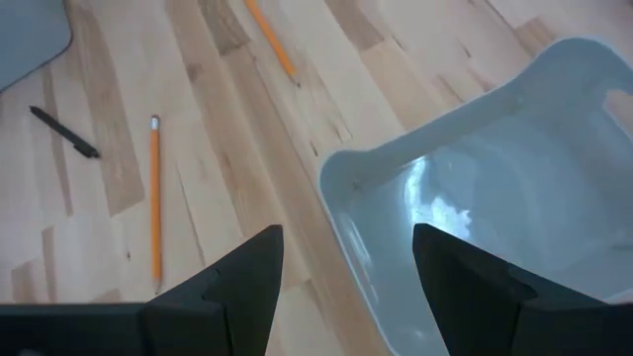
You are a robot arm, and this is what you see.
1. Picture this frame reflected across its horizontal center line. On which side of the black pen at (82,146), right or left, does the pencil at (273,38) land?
right
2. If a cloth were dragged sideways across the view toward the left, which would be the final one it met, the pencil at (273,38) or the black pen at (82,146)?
the black pen
